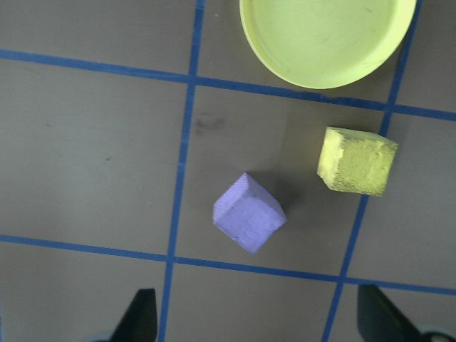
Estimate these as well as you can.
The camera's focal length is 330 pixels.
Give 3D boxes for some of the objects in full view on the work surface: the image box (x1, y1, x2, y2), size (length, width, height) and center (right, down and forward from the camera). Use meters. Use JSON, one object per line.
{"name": "yellow cube", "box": [317, 127, 398, 196], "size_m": [0.063, 0.061, 0.065], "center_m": [0.142, -0.015, 0.376]}
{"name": "purple cube", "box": [213, 173, 286, 254], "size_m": [0.065, 0.063, 0.061], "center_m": [0.024, 0.045, 0.398]}

